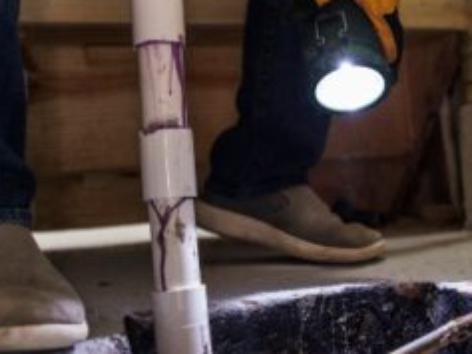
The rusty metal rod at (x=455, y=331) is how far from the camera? Approx. 1.07 metres.
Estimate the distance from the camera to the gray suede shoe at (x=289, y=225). Approx. 1.59 metres.
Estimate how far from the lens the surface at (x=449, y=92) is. Approx. 2.07 metres.
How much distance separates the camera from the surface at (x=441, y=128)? Approx. 2.10 metres.
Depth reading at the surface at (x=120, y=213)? Approx. 1.90 metres.
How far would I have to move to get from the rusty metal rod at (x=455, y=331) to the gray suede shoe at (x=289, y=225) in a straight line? Approx. 0.56 metres.
